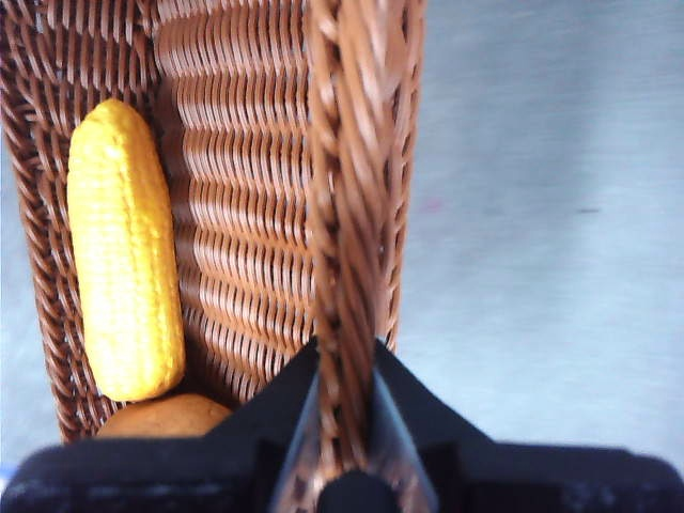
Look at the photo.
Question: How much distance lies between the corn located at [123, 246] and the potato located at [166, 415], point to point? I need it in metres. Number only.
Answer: 0.077

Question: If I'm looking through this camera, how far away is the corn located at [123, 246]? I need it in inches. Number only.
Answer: 8.3

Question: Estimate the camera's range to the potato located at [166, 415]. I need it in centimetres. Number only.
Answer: 21.4

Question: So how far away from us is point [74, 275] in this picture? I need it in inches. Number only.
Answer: 9.2

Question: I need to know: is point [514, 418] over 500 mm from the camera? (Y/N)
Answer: N

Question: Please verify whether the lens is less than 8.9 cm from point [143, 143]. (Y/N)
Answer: N

